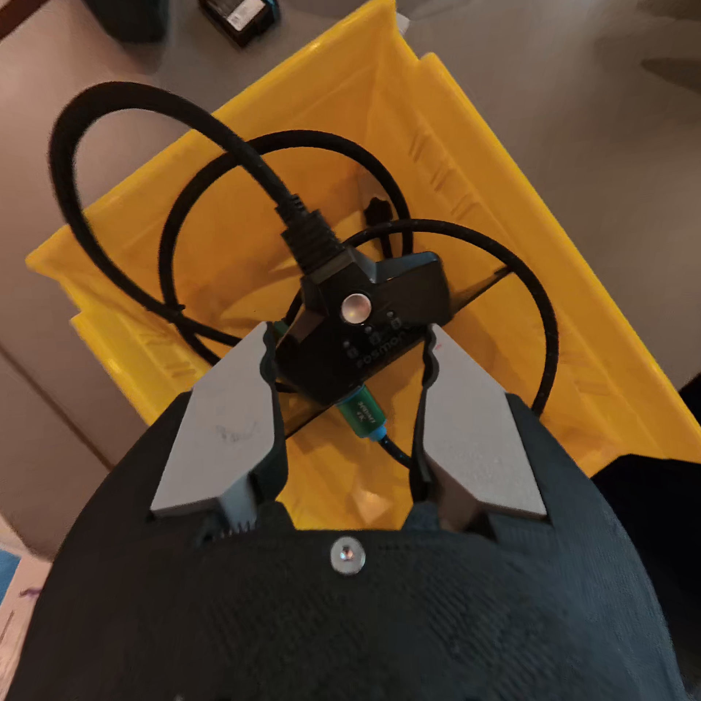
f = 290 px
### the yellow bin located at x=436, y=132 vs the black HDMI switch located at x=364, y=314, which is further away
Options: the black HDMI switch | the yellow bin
the yellow bin

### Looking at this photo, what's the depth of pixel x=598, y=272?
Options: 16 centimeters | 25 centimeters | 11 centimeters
25 centimeters

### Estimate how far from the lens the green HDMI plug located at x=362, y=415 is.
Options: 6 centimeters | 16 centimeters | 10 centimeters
16 centimeters

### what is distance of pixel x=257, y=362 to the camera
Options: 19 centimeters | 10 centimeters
10 centimeters

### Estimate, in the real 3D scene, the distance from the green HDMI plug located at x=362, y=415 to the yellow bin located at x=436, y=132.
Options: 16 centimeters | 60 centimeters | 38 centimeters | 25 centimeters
16 centimeters

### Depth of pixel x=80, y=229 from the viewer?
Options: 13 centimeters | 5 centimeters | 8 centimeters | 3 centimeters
13 centimeters

